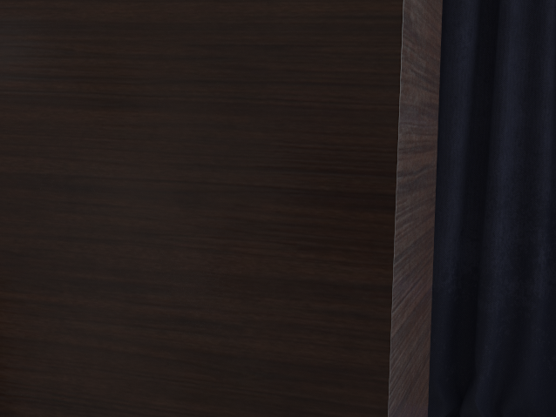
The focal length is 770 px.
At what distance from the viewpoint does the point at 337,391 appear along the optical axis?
125cm

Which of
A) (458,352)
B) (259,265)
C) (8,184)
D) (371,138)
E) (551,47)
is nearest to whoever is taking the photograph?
(371,138)

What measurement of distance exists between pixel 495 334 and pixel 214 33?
1862 mm

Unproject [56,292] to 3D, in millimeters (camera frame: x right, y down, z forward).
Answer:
(-382, 142, 1403)

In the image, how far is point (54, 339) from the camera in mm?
1411

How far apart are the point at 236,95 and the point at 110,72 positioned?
24cm

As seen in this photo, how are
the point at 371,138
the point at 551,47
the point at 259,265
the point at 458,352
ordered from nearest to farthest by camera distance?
1. the point at 371,138
2. the point at 259,265
3. the point at 551,47
4. the point at 458,352

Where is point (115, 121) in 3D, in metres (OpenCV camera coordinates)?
(-0.28, -0.15, 1.34)

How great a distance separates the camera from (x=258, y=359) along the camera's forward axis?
1.29 meters

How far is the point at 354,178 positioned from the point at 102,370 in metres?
0.55

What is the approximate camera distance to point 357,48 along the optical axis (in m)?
1.19

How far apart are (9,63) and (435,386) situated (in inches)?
77.2

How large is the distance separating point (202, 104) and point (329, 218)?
11.2 inches

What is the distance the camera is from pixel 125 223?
4.42ft

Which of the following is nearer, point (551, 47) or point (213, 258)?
point (213, 258)

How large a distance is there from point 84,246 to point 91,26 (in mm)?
381

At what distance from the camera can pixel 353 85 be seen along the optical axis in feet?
3.92

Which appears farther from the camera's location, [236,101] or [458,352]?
[458,352]

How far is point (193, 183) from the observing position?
1299 millimetres

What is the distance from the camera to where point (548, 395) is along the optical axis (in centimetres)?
277

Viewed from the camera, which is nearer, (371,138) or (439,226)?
(371,138)

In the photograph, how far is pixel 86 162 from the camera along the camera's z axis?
1362 mm

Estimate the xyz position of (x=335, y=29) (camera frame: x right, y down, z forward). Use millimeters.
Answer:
(91, -283, 1194)
